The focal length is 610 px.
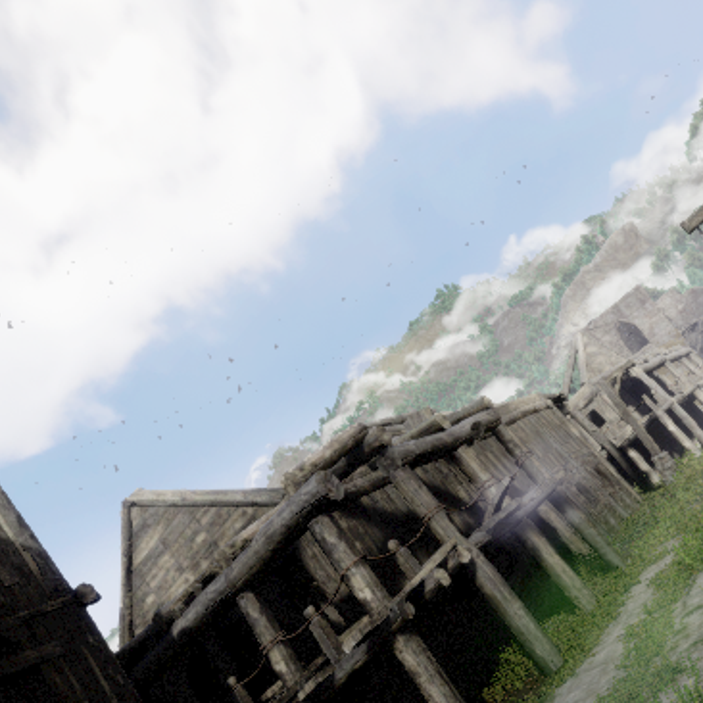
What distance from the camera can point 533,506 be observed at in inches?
498

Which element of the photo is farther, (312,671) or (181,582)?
(181,582)

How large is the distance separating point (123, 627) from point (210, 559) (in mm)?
4298

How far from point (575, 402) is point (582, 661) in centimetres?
2337

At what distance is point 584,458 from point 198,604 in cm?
1575

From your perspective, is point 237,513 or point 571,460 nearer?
point 237,513

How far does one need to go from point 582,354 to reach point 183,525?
23.7 m

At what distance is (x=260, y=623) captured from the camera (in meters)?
10.3

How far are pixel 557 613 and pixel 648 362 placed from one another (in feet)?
66.1

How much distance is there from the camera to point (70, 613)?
944 cm

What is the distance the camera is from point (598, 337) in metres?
48.2

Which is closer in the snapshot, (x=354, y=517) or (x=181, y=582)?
(x=354, y=517)

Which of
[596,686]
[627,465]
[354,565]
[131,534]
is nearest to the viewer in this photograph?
[596,686]

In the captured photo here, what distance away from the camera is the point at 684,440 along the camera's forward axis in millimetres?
24128

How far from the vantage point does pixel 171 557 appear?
50.9 ft

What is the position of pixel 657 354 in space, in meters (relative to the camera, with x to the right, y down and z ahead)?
(16.57, 0.17, 31.20)

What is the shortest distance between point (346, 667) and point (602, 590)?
619 centimetres

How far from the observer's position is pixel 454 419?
50.9ft

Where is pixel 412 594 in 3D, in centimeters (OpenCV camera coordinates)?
(97, 388, 933)

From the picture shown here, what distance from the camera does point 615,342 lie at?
4743 centimetres

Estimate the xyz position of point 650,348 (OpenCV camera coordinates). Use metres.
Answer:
(23.72, -0.20, 45.93)

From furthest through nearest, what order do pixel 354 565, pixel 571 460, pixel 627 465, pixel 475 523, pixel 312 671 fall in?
1. pixel 627 465
2. pixel 571 460
3. pixel 475 523
4. pixel 312 671
5. pixel 354 565

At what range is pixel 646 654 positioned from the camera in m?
6.91
